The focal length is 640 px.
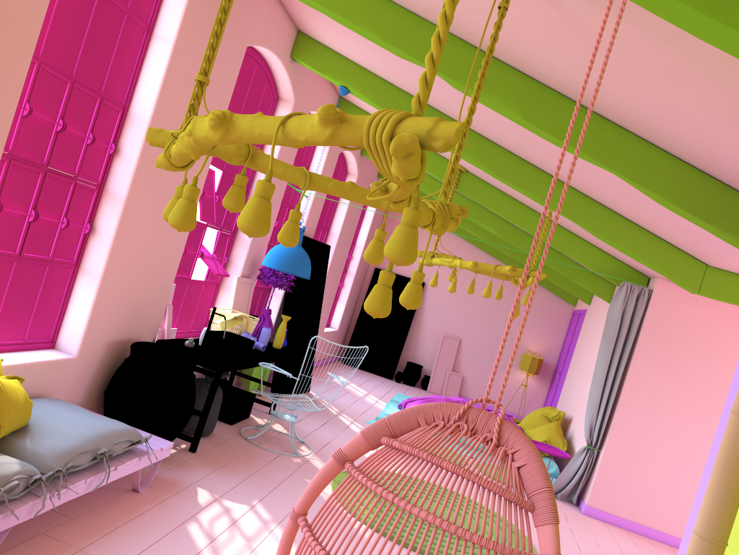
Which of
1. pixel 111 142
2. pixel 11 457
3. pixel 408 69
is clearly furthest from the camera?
pixel 408 69

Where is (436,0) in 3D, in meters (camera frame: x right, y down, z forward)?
(0.42, -1.76, 3.96)

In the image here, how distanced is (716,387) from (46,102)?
7275 mm

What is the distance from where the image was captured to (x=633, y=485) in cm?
747

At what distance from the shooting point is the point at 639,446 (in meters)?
7.48

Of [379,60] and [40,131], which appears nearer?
[40,131]

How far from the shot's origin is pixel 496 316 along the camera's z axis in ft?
45.1

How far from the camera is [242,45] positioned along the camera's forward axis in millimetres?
5581

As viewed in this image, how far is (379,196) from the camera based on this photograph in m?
2.11

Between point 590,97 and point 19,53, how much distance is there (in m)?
3.25

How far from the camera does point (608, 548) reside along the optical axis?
6.53m

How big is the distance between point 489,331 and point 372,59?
8.69 meters

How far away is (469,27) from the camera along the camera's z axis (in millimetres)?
4049

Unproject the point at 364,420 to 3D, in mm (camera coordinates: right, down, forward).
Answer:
(-75, 1877, 8890)

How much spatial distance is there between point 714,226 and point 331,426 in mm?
5238

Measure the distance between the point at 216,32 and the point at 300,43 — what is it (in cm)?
389

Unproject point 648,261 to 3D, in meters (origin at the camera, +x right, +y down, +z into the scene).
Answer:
(2.60, -0.21, 5.96)

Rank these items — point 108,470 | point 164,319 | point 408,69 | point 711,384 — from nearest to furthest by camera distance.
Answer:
point 108,470
point 408,69
point 164,319
point 711,384

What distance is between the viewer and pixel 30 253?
13.6 ft

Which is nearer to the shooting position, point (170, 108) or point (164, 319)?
point (170, 108)

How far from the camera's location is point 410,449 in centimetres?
173

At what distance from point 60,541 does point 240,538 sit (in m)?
1.13

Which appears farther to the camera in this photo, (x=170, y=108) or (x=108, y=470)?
(x=170, y=108)
